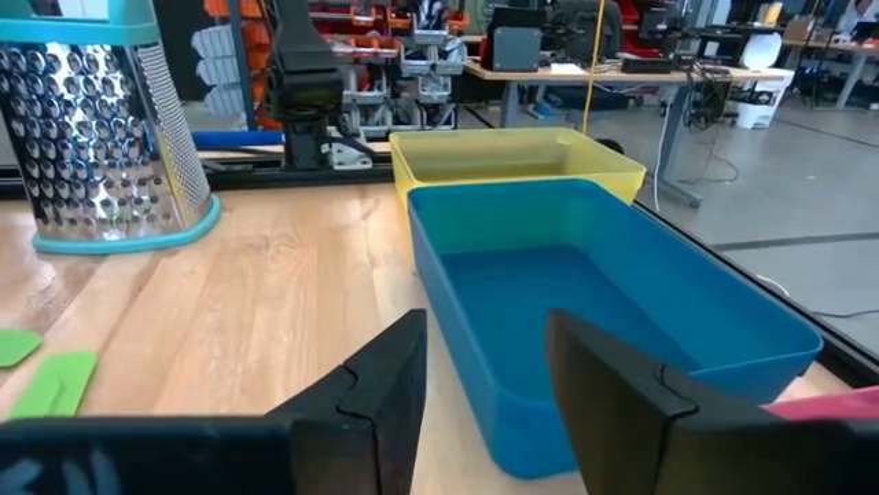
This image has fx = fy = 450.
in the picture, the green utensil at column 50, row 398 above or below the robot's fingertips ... below
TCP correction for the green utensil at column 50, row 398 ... 24 cm left, then 12 cm down
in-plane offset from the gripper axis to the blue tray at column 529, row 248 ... 8 cm right, then 10 cm down
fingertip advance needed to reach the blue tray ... 32 cm
